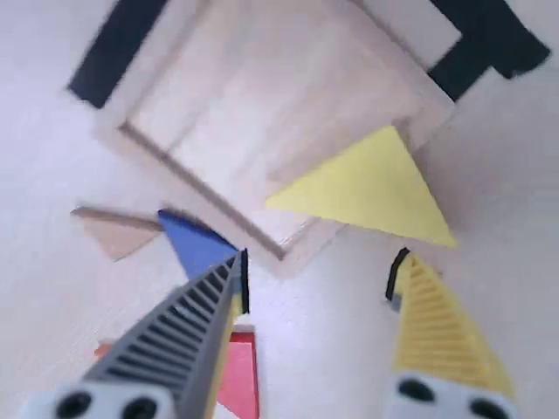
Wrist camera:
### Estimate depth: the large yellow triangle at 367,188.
about 18.8 centimetres

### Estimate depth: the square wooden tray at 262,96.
about 18.2 centimetres

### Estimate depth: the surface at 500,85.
about 17.9 centimetres

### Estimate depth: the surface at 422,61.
about 17.6 centimetres

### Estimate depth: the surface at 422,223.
about 19.2 centimetres

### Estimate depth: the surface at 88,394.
about 7.1 centimetres

